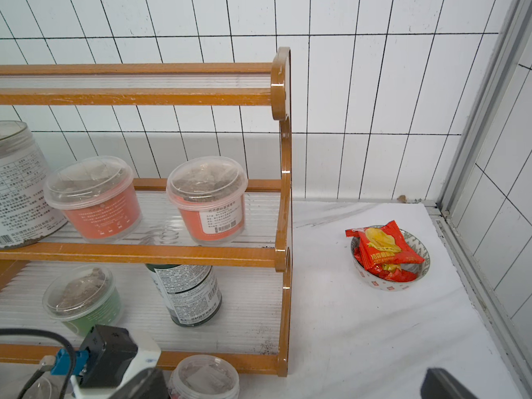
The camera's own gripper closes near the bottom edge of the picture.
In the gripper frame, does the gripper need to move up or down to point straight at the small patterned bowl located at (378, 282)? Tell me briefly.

You'd move down.

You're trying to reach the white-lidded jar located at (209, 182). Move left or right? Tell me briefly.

Looks like left.

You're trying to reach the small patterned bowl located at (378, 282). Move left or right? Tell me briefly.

Looks like right.

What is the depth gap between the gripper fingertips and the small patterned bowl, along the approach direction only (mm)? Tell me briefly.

258 mm along the approach axis.

